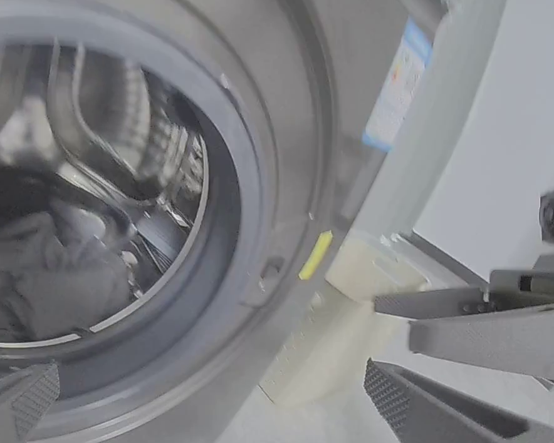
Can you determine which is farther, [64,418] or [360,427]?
[360,427]

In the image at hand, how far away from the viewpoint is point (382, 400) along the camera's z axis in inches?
3.77

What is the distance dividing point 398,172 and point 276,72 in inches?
65.71

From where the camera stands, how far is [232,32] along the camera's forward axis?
0.159 m

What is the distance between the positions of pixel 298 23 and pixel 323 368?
654mm

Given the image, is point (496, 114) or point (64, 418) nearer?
point (64, 418)

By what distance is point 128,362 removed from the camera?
0.280 meters

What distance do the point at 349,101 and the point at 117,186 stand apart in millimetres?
379

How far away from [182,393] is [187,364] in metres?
0.054

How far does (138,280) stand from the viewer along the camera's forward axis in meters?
0.342

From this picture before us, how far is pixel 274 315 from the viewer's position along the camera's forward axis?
35.1 cm

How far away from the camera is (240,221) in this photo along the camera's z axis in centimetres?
24.3

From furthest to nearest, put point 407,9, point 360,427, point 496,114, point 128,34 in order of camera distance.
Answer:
point 496,114 > point 360,427 > point 407,9 > point 128,34

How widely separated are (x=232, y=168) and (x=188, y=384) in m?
0.256

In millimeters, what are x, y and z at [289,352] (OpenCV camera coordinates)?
(34, 277, 673)

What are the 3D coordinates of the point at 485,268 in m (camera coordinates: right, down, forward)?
(1.451, 0.330, 2.124)

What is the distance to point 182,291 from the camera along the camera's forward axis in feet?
1.007

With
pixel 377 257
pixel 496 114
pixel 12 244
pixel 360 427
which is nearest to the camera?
pixel 12 244

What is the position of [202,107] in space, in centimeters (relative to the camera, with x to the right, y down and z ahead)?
(-3.9, -6.2, 16.6)

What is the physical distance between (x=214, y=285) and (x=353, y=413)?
0.720 m

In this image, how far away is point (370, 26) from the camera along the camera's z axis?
0.213 metres

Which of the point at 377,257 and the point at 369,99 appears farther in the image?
the point at 377,257

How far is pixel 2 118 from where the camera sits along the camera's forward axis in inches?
11.20
